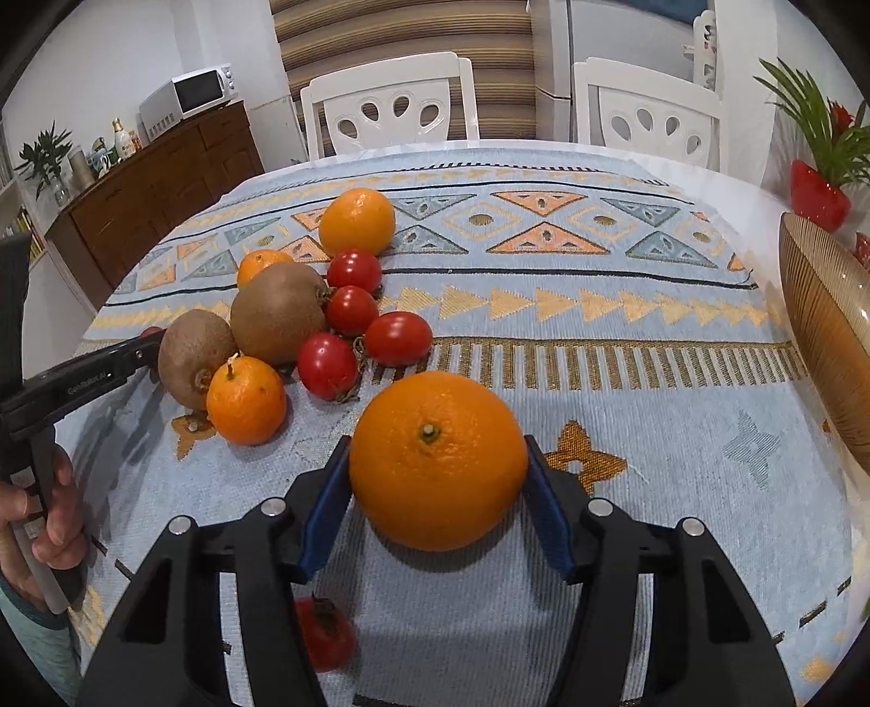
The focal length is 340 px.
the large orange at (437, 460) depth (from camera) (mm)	89
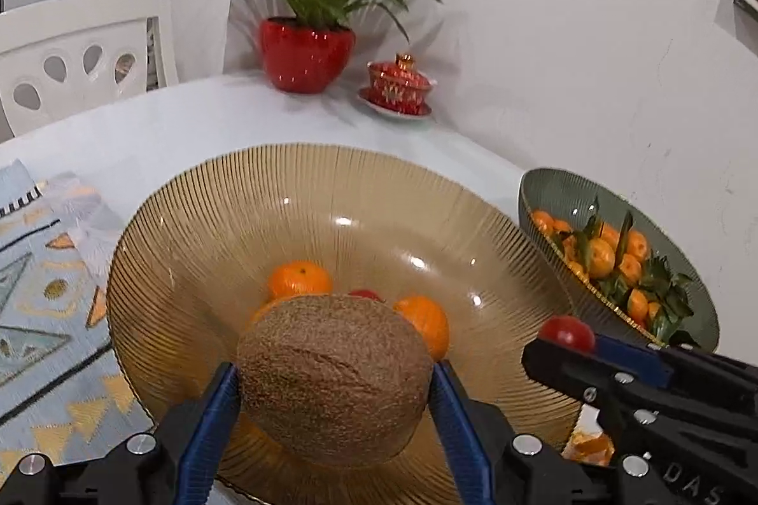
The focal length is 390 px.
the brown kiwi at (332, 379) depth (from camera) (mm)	102
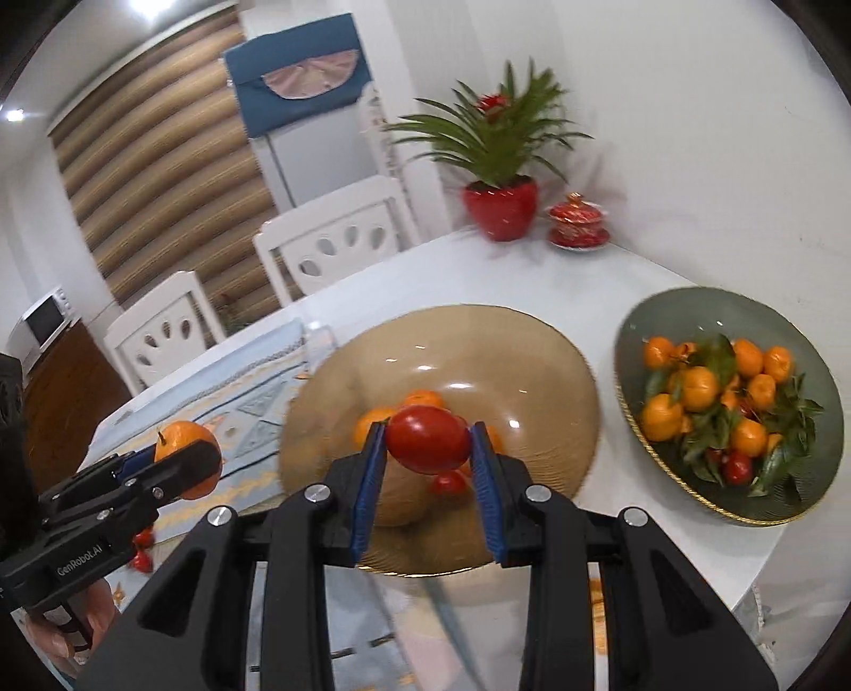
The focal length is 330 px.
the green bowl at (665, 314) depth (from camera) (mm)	275
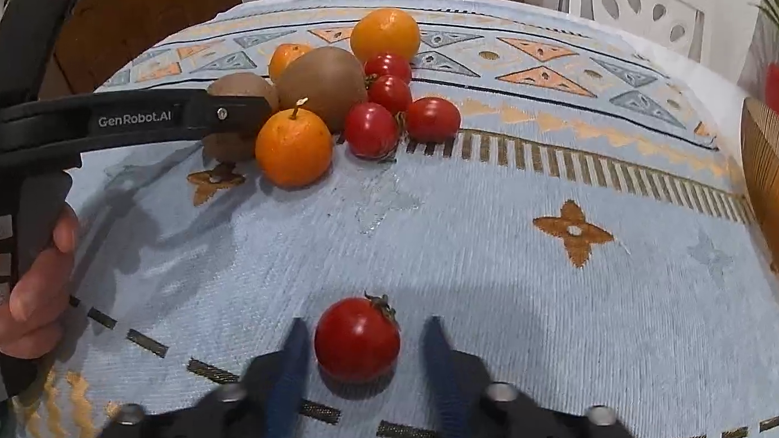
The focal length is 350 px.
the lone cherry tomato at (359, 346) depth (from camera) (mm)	102
